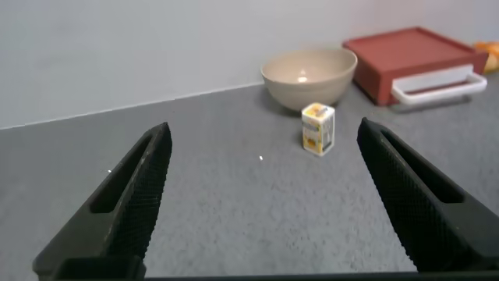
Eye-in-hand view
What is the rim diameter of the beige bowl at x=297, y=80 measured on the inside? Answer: 7in
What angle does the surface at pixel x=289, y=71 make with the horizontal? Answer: 57°
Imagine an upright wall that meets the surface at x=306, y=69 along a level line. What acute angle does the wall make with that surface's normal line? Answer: 53°
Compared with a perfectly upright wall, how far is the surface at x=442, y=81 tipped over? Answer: 2°
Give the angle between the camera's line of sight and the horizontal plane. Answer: 36°
